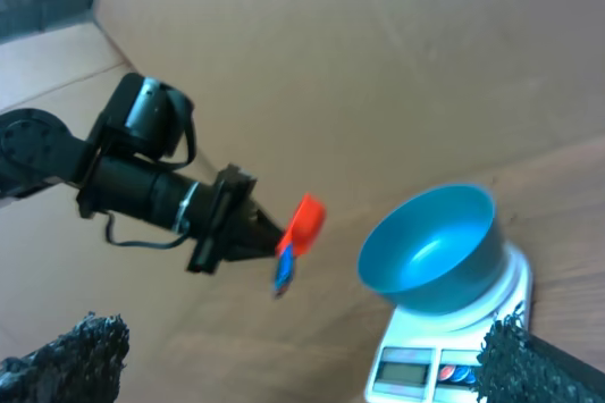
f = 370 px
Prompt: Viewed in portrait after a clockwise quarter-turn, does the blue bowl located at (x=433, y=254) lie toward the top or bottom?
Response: Bottom

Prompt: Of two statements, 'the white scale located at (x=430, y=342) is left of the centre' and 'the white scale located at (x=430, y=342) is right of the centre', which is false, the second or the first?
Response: The first

